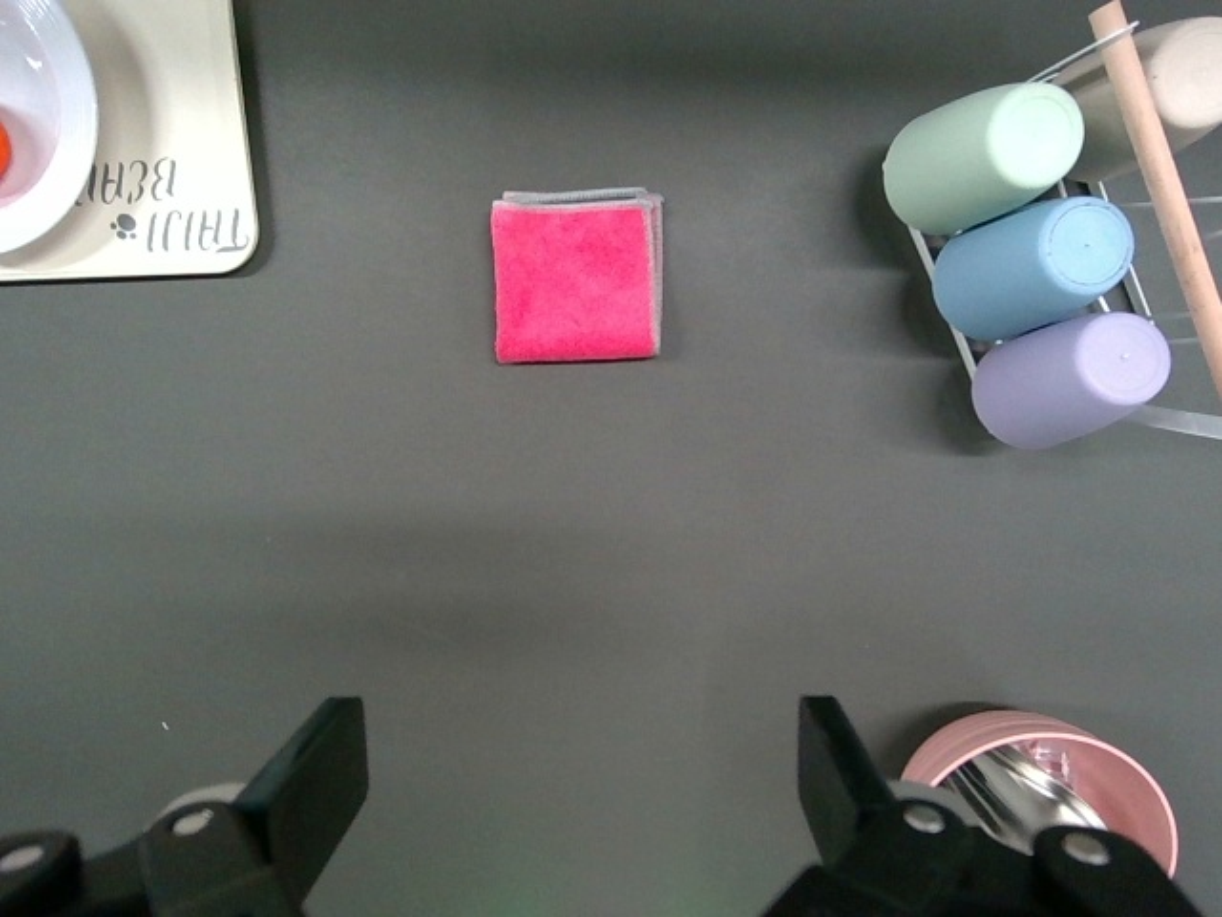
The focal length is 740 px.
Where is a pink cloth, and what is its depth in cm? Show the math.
Position in the image: (579, 256)
Opposite edges: (576, 194), (580, 360)
Span in the image = sqrt((580 - 576)^2 + (360 - 194)^2) = 166 px
Actual span ≈ 11.9 cm
Depth = focal length * actual span / span in the image = 740 * 11.9 / 166 = 53.0 cm
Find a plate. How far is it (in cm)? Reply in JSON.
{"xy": [48, 96], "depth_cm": 53.6}
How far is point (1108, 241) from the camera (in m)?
0.39
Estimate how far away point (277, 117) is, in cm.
53.9
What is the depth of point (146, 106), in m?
0.54
